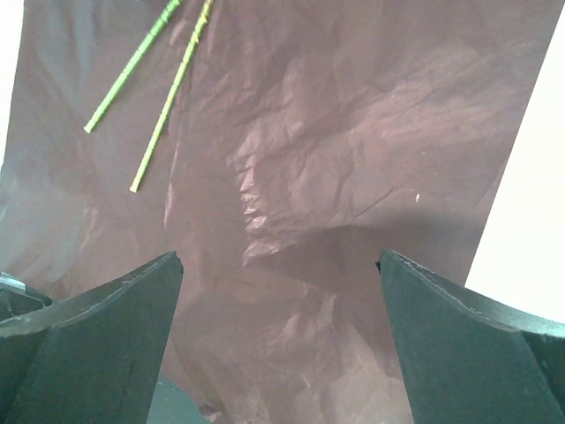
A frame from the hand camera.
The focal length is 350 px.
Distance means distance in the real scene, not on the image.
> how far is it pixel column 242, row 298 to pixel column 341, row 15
25.6 cm
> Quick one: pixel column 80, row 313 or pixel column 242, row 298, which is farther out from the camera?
Pixel column 242, row 298
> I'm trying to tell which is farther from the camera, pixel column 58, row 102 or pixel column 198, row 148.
Pixel column 58, row 102
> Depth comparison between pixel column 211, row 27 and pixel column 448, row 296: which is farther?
Pixel column 211, row 27
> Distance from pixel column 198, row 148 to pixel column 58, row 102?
22.3 cm
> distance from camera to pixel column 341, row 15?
28.2 cm
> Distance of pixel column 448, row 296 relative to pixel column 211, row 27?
33.0 cm
